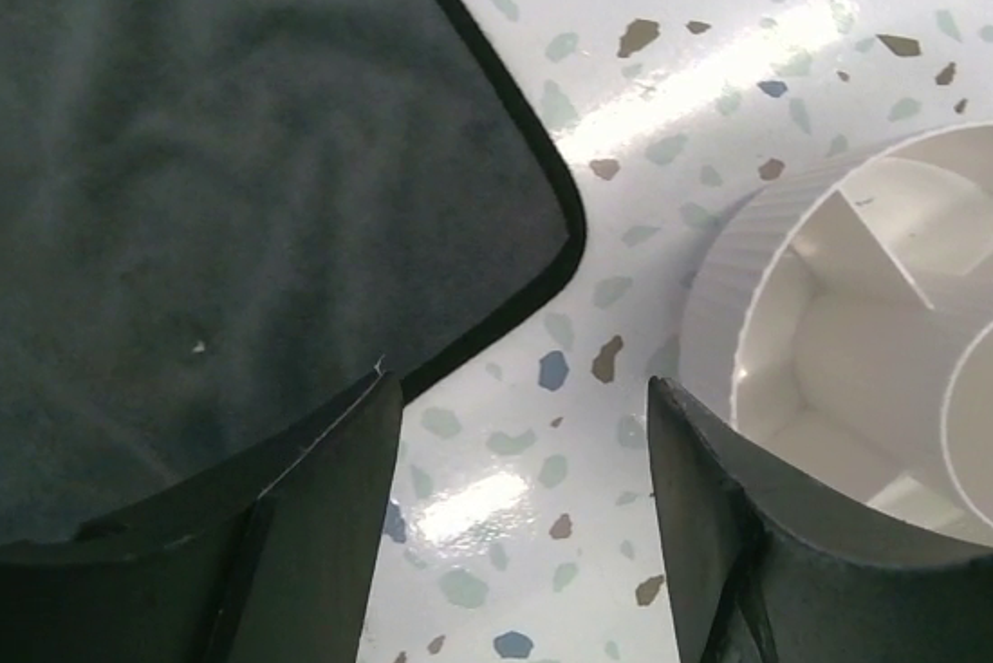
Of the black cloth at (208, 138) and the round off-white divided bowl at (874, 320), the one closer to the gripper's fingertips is the round off-white divided bowl.
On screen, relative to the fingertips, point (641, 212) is higher.
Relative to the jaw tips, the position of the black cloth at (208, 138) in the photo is higher.
